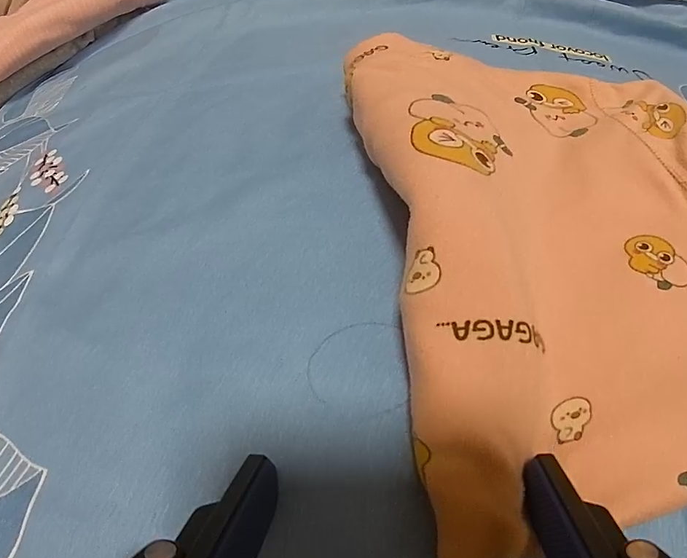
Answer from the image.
[request] Please report the distance between the lens and pixel (388, 441). (in centimeters) Digits only.
[reply] 12.0
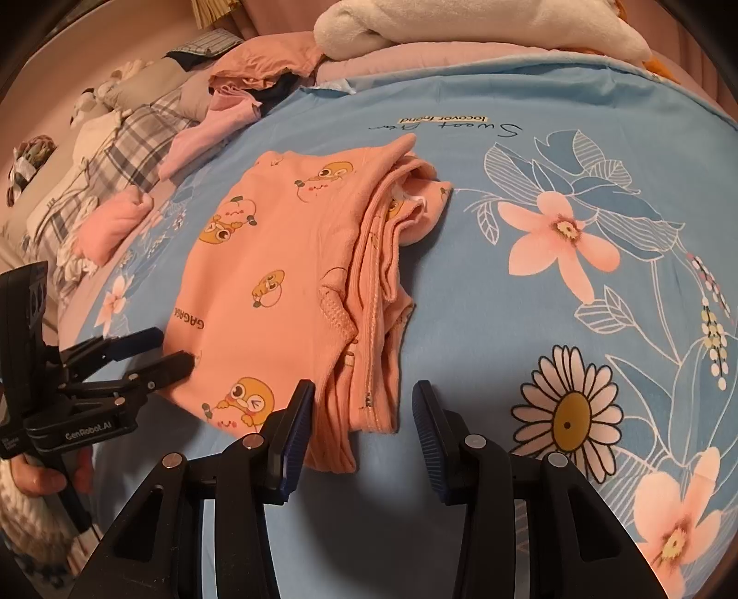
[request] Please report the distance between the lens and pixel (431, 508). (in centimeters) Digits only.
[reply] 9.5
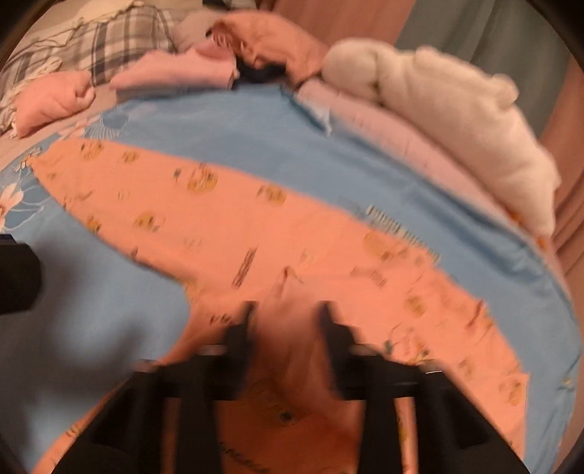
[request] Please report the distance between the lens and pixel (262, 234). (in centimeters) Digits only.
[reply] 19.4
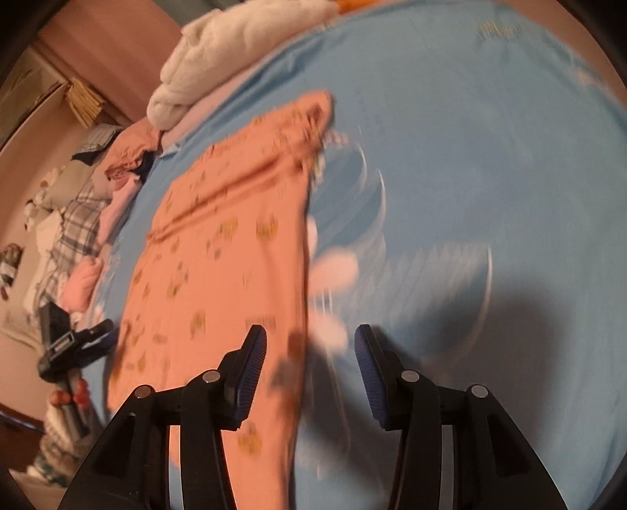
[request] Please report the distance between the lens and pixel (284, 64). (in centimeters) Digits only.
[reply] 33.3
